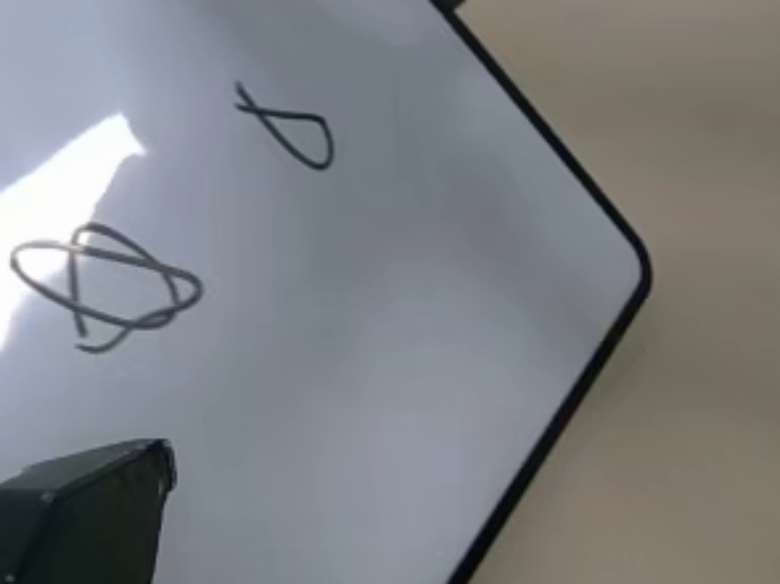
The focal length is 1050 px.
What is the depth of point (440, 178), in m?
0.265
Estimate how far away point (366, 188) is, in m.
0.250
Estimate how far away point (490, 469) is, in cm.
25.1
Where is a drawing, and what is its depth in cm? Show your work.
Pixel: (183, 284)
Opposite edges: (71, 232), (152, 330)
Span in pixels = sqrt((152 - 71)^2 + (330 - 232)^2) = 127 px
True span: about 2.4 cm
Distance from the camera = focal length * true span / span in pixels = 1050 * 2.4 / 127 = 19.8 cm
